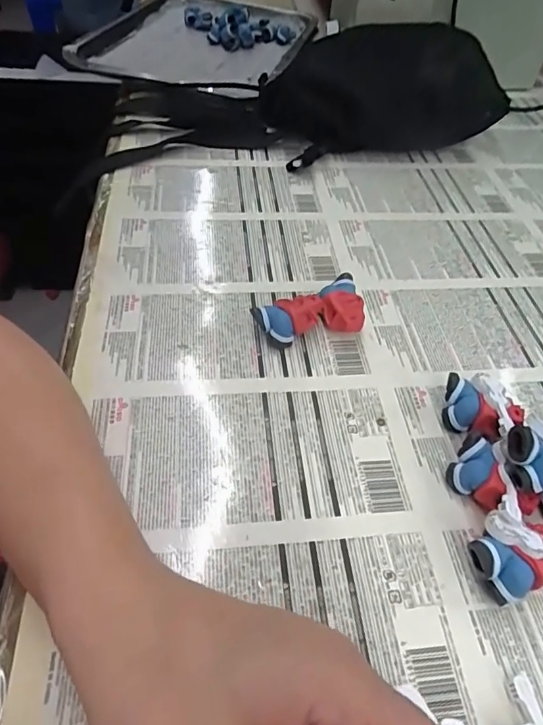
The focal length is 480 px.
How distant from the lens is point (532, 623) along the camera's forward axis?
0.228 meters

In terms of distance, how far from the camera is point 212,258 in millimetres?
387

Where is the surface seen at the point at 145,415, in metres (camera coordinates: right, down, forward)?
(-0.076, 0.032, 0.288)

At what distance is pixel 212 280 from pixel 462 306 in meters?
0.195

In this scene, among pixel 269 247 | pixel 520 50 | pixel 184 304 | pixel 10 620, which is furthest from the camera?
pixel 520 50

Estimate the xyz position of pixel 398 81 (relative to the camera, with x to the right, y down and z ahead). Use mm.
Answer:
(135, -298, 509)

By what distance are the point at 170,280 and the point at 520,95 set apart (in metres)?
0.597

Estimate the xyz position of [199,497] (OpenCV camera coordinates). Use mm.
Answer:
(-38, 72, 257)

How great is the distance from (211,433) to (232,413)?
0.018 m

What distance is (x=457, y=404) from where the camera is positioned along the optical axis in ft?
0.947

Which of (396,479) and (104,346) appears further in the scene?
(104,346)

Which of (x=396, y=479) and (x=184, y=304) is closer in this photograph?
(x=396, y=479)

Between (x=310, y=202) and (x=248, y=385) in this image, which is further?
(x=310, y=202)

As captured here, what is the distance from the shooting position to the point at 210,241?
0.402m

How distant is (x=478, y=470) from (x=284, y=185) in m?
0.334

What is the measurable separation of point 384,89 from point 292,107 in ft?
0.329

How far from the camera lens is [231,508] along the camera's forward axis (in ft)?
0.833

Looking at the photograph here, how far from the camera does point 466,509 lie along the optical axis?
0.264m

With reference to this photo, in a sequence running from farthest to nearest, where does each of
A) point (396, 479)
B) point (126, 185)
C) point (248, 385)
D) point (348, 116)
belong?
point (348, 116) → point (126, 185) → point (248, 385) → point (396, 479)

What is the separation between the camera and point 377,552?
0.798 feet

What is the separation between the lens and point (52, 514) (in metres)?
0.177

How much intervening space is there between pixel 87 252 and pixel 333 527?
11.20 inches

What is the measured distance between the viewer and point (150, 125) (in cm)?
53.1
